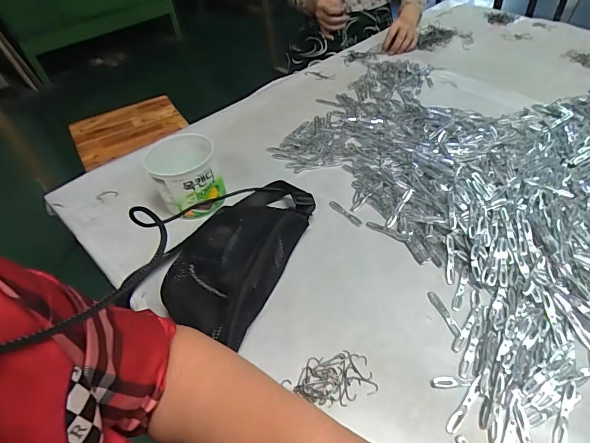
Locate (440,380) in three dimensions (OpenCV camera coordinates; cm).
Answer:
(15.4, 16.8, 39.1)

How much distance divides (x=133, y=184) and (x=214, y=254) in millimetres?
300

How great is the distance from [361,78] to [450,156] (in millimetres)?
366

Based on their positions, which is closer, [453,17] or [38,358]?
[38,358]

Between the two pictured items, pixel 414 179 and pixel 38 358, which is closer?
pixel 38 358

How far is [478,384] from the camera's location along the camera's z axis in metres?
0.380

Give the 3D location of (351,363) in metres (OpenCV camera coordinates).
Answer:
(0.063, 0.156, 0.420)

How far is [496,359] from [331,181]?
0.372 meters

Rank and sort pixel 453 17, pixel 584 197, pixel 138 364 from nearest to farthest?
pixel 138 364 → pixel 584 197 → pixel 453 17

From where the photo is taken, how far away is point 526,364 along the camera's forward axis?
1.253 feet

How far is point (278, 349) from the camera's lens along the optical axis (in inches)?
17.53

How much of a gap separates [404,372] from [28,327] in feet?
1.114

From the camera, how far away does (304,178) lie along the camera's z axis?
0.667 meters

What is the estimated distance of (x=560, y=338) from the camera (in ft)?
1.319

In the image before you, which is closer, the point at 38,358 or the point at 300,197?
the point at 38,358

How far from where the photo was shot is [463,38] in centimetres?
102.3

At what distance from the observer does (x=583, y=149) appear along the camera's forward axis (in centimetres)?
60.5

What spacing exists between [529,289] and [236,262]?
35.3cm

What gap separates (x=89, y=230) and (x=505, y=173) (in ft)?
2.082

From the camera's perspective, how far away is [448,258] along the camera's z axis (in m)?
0.496

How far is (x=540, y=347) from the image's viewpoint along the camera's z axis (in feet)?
1.294

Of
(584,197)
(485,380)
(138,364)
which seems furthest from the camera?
(584,197)

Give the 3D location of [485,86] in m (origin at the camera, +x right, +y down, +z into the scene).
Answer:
(0.417, -0.294, 0.830)
